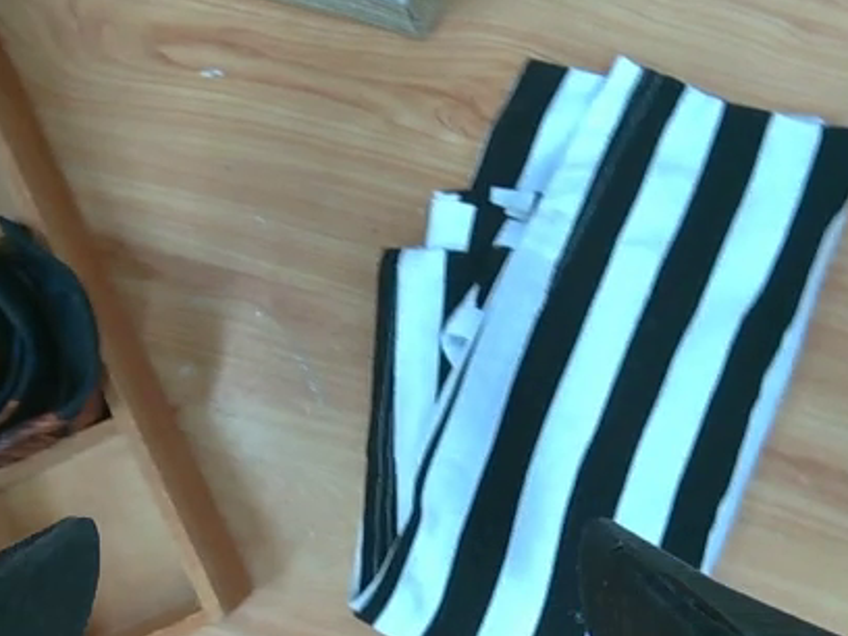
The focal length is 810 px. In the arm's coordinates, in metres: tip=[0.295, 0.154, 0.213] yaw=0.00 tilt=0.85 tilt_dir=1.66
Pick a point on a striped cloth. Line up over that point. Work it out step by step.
Striped cloth: pixel (605, 400)
Going straight down, the gripper lands at: (396, 475)
Error right in the image ≈ 0.080 m
Error up in the image ≈ 0.030 m
Image right, in the arm's axes = (cos(yaw), sin(yaw)) = (cos(0.00), sin(0.00)) = (1.000, 0.000)
Image up, in the arm's axes = (-sin(yaw), cos(yaw)) = (0.000, 1.000)
Move = error right · image right + error up · image up = 0.080 · (1.000, 0.000) + 0.030 · (0.000, 1.000) = (0.080, 0.030) m
Goal = tip + move = (0.295, 0.154) + (0.080, 0.030) = (0.375, 0.184) m
Length of the move = √(0.080² + 0.030²) = 0.085 m
Already lined up (within 0.02 m)? 0.085 ≥ 0.02, so no
